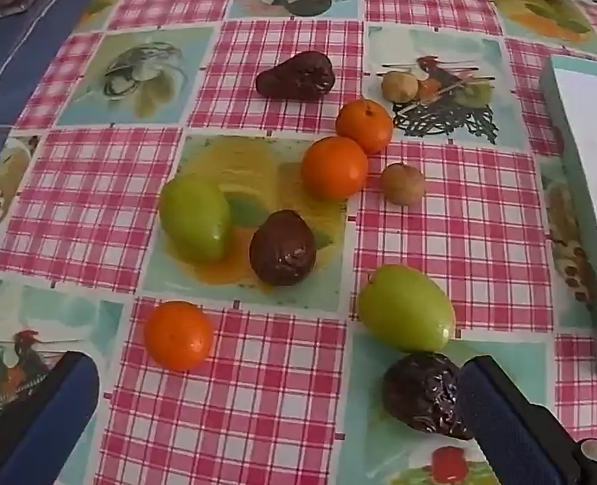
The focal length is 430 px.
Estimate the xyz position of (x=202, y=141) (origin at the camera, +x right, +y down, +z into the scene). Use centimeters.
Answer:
(-6.6, -7.0, 28.8)

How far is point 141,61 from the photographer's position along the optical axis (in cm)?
33.3

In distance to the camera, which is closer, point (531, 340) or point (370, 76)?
point (531, 340)

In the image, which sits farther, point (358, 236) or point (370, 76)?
point (370, 76)

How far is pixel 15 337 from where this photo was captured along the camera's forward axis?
0.763ft

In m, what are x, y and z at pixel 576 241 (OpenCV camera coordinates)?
(0.182, 0.001, 0.241)

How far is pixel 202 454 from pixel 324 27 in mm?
327

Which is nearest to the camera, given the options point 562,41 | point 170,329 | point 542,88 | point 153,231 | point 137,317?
point 170,329

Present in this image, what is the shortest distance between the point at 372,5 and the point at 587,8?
26.0cm

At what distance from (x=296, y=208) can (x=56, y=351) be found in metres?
0.174

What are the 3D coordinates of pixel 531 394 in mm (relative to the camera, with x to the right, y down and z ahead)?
(130, 85, 205)

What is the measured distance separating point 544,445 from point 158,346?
0.182 metres

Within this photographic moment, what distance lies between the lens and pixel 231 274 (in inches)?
9.70

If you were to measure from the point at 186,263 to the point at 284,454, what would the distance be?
0.123 metres

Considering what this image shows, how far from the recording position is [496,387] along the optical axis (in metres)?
0.087

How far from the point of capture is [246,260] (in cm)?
24.9

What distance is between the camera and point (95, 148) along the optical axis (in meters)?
0.294

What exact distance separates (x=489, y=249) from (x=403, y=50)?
0.582 ft

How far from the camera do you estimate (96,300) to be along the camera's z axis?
0.795ft

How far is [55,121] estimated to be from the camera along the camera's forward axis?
0.311 meters

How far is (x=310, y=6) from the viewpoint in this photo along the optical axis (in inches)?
13.57

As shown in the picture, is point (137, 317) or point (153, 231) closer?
point (137, 317)

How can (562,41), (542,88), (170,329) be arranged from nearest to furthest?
(170,329), (542,88), (562,41)
